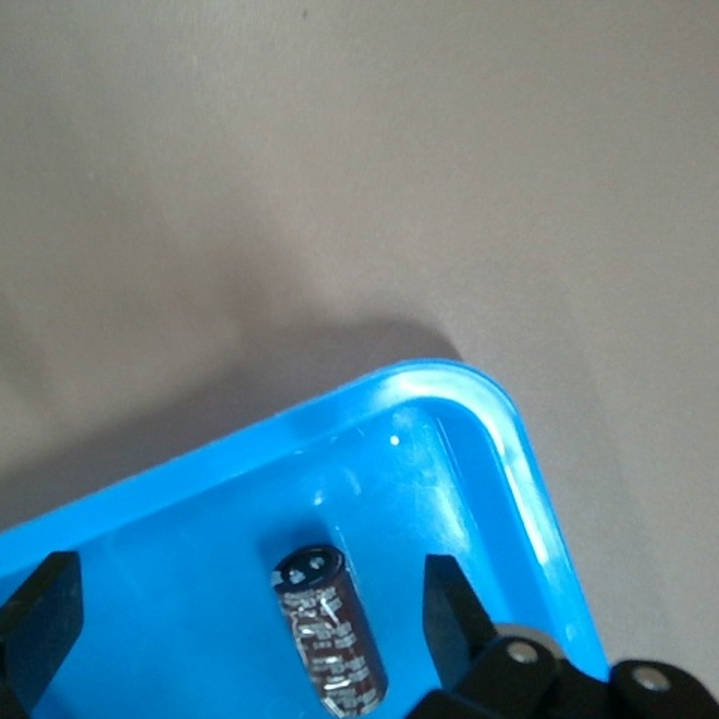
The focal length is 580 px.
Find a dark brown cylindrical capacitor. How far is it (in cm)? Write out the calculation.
Pixel: (319, 599)
Edge pixels: (297, 644), (366, 619)
Size in pixels = √((366 - 297)² + (644 - 619)²) = 73 px
Real size ≈ 2.8 cm
Distance = focal length · real size / size in pixels = 580 · 2.8 / 73 = 22.2 cm
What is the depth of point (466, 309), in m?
0.217
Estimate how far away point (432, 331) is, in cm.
21.9
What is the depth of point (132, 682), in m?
0.247
